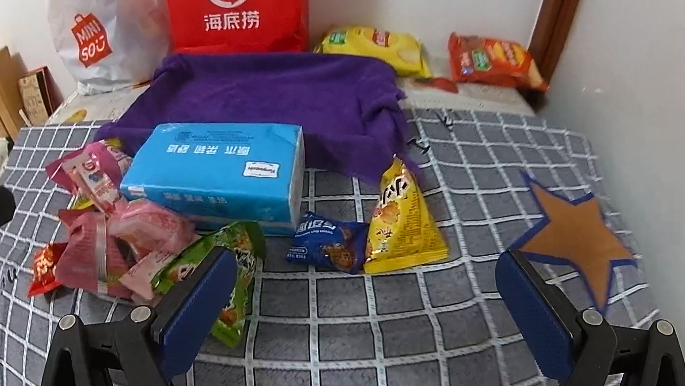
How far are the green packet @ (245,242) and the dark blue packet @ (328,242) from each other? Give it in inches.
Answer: 2.7 in.
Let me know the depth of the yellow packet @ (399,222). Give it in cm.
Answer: 22.3 cm.
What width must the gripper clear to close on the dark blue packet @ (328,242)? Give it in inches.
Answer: 2.2 in.
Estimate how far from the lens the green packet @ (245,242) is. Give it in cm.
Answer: 18.4 cm.
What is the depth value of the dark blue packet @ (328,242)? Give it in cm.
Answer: 22.9 cm.
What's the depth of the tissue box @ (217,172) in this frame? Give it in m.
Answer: 0.214 m.
